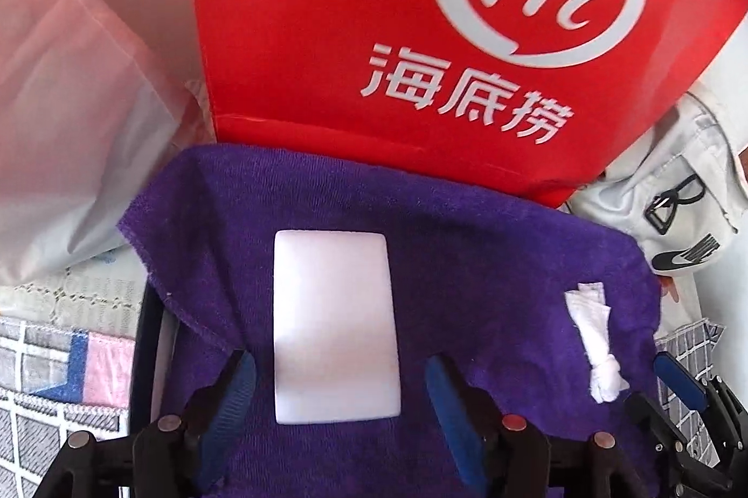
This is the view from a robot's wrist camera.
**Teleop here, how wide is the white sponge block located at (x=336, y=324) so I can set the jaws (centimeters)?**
4.9 cm

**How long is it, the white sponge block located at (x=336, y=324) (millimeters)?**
79 mm

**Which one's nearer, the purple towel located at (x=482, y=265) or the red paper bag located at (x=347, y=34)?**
the red paper bag

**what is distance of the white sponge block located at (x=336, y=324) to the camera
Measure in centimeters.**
12.9 cm

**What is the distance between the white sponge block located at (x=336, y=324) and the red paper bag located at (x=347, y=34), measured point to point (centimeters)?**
10.9 cm

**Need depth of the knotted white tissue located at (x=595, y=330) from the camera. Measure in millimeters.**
180 mm

